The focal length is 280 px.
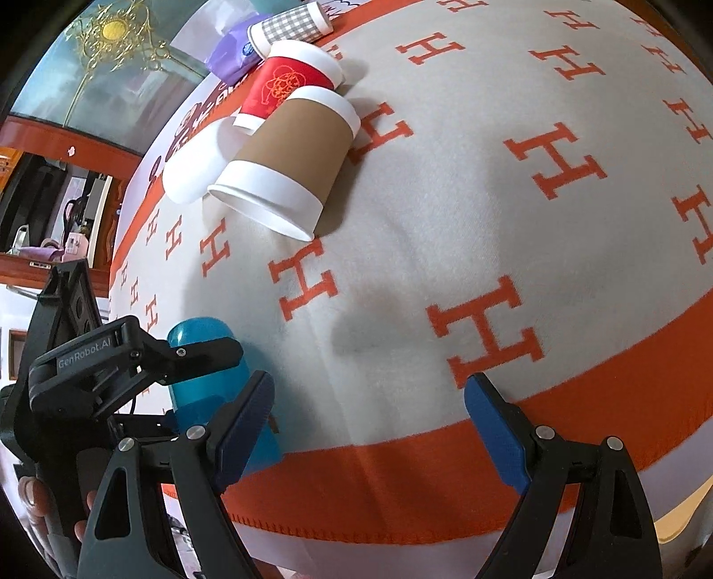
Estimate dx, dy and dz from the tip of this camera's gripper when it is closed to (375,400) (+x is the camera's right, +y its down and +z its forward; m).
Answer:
(0.003, 0.017, 0.019)

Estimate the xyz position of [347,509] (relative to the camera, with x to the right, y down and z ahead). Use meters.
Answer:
(-0.014, 0.139, 0.149)

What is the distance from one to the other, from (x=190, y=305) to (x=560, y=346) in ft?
1.024

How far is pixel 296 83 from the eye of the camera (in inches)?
5.69

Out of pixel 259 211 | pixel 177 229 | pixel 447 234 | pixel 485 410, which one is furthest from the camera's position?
pixel 177 229

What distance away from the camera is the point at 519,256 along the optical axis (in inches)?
4.81

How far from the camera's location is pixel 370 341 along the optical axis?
15.3cm

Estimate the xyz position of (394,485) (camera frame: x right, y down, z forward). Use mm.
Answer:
(16, 108, 137)

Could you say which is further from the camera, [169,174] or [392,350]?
[169,174]

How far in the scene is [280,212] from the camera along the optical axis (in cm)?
12.7

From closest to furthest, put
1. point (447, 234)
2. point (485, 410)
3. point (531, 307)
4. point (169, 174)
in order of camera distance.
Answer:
point (485, 410) < point (531, 307) < point (447, 234) < point (169, 174)

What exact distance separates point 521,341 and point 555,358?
21mm

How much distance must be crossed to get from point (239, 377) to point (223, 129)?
0.684ft

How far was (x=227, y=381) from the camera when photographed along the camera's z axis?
0.152 metres

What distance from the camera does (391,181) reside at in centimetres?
15.6

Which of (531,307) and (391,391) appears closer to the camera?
(531,307)

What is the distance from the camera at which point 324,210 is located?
0.175 m

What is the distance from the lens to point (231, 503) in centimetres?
20.2

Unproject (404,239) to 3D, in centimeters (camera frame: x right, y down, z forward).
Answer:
(2.1, -3.7, 15.0)

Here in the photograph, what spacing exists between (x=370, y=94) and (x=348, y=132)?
0.071m

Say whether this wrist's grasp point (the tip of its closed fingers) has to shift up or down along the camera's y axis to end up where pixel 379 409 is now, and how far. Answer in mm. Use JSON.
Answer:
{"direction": "down", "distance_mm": 22}

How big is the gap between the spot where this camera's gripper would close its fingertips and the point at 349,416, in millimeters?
41

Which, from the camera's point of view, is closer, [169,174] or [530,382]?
[530,382]

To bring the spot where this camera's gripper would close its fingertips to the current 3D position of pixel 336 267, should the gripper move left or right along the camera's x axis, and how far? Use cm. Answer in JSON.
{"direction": "left", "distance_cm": 2.1}

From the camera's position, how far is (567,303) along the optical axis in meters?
0.110

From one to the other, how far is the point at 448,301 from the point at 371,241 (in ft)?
0.188

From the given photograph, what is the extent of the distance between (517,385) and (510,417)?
1.68 inches
